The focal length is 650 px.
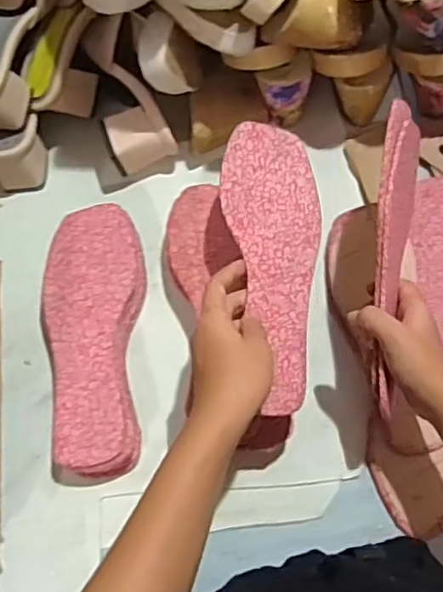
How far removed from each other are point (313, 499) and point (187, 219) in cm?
27.7

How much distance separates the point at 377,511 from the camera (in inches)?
21.30

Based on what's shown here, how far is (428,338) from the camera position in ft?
1.541

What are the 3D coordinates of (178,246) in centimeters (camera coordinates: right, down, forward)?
(-3.9, -4.7, 60.5)

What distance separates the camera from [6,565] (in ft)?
1.803

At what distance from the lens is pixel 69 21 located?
64.0cm

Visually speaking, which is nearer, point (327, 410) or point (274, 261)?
point (274, 261)

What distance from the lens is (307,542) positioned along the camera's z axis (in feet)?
1.764

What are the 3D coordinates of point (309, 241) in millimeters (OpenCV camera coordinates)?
(75, -45, 535)

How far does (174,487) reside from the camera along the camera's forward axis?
401 millimetres

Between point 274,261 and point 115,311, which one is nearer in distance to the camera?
point 274,261

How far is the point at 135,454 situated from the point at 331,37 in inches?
16.01

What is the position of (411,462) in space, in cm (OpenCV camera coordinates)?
(16.6, 14.4, 55.3)

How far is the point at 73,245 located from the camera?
622mm

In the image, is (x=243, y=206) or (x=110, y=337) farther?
(x=110, y=337)

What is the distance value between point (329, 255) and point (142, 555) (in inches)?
13.73

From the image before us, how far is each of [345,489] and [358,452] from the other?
0.112ft

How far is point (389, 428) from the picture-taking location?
0.560 meters

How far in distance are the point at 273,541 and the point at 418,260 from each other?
0.290 m

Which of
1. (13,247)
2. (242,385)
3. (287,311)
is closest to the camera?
(242,385)

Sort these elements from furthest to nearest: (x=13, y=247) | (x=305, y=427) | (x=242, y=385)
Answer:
(x=13, y=247) → (x=305, y=427) → (x=242, y=385)

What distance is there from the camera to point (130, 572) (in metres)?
0.374

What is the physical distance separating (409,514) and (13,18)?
0.575 meters
